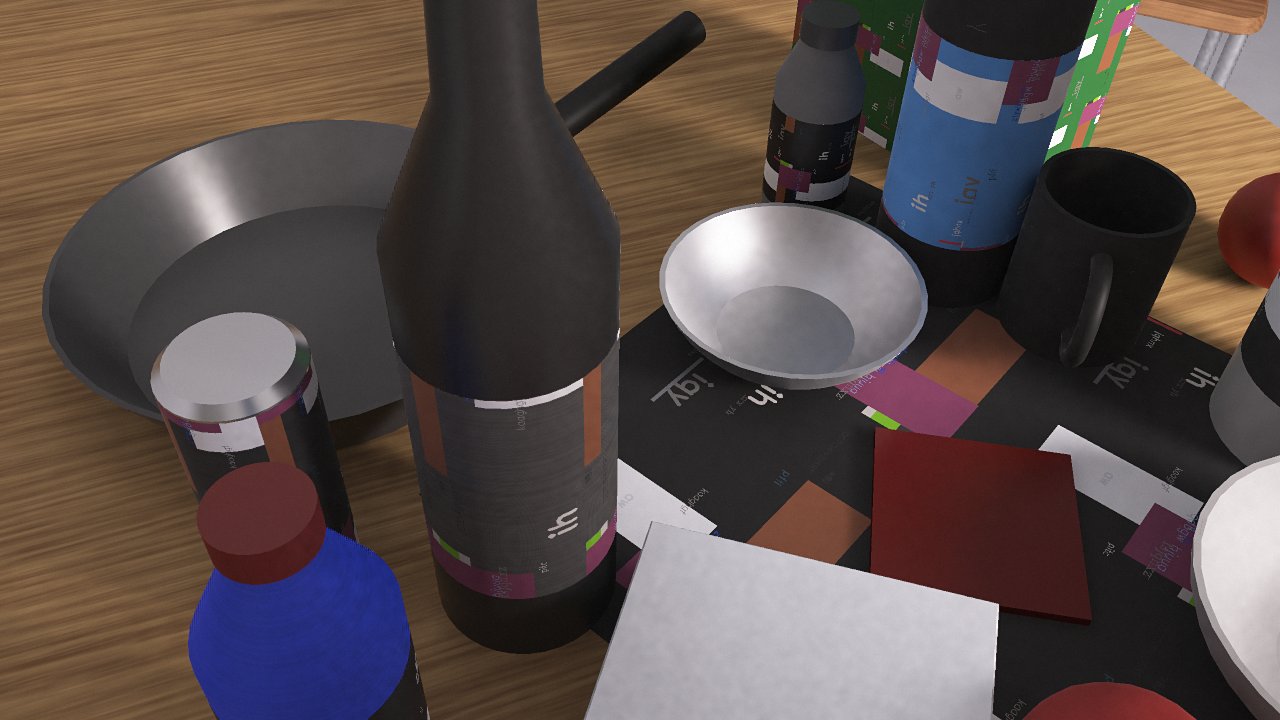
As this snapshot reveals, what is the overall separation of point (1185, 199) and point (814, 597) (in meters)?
0.289

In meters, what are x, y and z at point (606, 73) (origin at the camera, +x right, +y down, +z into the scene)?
(-0.020, -0.168, 0.660)

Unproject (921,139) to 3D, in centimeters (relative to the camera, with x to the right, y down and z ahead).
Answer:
(13.9, -10.9, 55.6)

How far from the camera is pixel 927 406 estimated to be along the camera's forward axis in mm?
559

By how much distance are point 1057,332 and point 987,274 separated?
0.050 meters

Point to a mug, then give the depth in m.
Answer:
(1093, 255), 0.534 m

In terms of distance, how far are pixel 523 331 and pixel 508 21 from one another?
8.9cm

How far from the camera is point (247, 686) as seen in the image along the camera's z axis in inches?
11.91

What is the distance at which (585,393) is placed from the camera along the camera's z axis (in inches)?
14.37

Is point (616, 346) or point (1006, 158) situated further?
point (1006, 158)

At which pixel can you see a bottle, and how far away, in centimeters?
(816,111), 59.6 centimeters

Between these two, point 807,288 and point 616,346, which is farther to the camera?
point 807,288

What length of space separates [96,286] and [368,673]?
351 mm

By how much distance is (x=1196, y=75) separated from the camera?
79.4cm

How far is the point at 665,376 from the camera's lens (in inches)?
22.45

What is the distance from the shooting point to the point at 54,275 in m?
0.548

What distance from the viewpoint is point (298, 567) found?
0.289m

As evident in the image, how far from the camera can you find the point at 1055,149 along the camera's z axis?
638 mm
